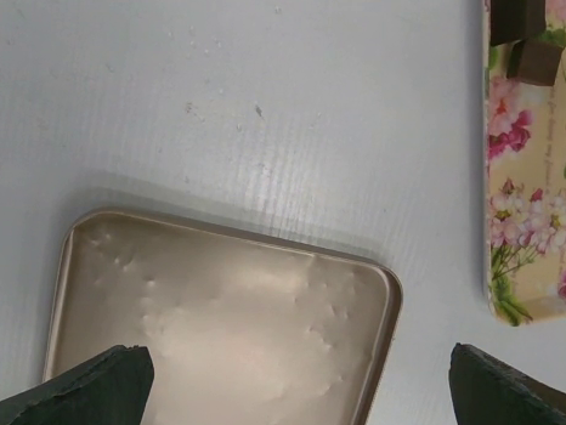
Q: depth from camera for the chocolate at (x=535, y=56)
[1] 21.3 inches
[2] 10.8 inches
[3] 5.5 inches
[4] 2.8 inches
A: [2]
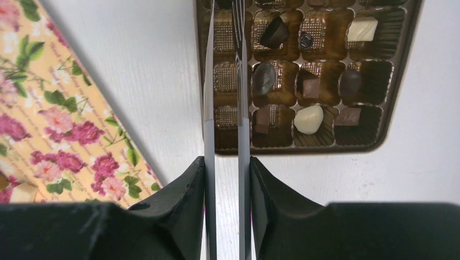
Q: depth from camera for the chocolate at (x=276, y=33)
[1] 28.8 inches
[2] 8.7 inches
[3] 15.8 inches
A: [2]
